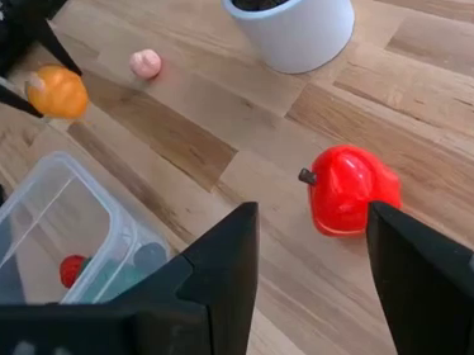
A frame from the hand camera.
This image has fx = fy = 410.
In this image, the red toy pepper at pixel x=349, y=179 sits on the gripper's right.
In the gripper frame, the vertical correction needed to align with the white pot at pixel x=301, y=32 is twenty-eight millimetres up.
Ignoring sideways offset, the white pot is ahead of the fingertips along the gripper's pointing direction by two hundred thirty-eight millimetres.
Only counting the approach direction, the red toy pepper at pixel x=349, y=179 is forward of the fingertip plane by one hundred twenty-nine millimetres.
